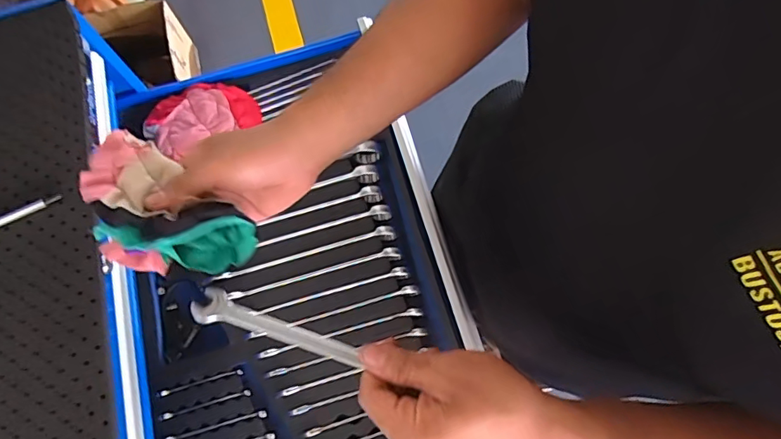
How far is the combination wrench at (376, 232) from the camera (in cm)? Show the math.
Edges: (214, 277), (394, 233)
Actual size parallel to the image plane ~ 23.5 cm
Apparent size = sqrt((394 - 214)**2 + (277 - 233)**2) = 185 px
Focal length ~ 500 px
Depth = focal length * actual size / apparent size = 500 * 23.5 / 185 = 63.5 cm
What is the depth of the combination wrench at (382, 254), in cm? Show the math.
Edges: (230, 294), (396, 252)
Actual size parallel to the image plane ~ 21.5 cm
Apparent size = sqrt((396 - 230)**2 + (294 - 252)**2) = 171 px
Depth = focal length * actual size / apparent size = 500 * 21.5 / 171 = 62.9 cm
